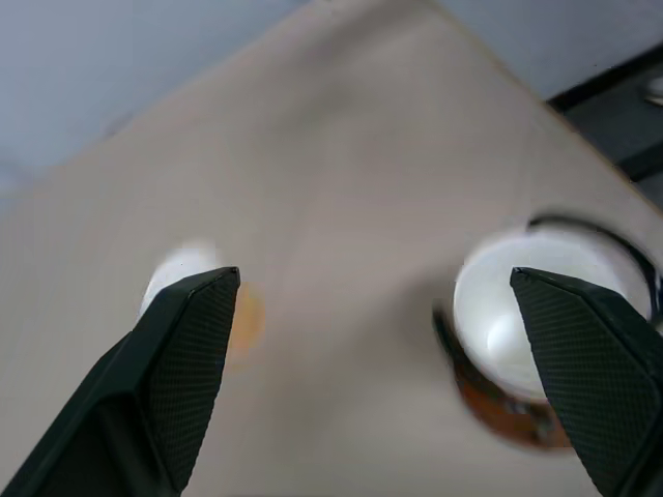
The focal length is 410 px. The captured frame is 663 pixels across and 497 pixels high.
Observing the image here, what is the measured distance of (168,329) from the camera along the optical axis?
0.067 metres

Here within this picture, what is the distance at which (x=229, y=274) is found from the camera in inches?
3.83

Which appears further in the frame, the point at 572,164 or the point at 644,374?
the point at 572,164

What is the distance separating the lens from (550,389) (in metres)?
0.088

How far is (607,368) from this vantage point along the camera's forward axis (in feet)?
0.225

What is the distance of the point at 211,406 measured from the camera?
8.4cm

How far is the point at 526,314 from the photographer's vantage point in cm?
9.9

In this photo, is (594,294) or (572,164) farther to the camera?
(572,164)

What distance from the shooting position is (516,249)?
21.0 cm

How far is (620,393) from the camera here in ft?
0.215

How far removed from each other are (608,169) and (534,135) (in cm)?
6.7

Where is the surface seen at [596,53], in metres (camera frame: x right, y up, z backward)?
(0.634, 0.474, -0.969)

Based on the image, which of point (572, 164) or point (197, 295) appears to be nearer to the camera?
point (197, 295)

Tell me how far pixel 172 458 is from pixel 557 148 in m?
0.367

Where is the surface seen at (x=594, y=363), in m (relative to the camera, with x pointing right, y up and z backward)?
(0.047, -0.020, -0.072)

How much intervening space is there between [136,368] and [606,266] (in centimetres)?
20.6

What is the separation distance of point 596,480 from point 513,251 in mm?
153

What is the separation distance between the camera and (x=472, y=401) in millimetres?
278

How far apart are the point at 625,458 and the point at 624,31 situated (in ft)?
3.950

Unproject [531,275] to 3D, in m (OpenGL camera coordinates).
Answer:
(0.047, -0.006, -0.096)
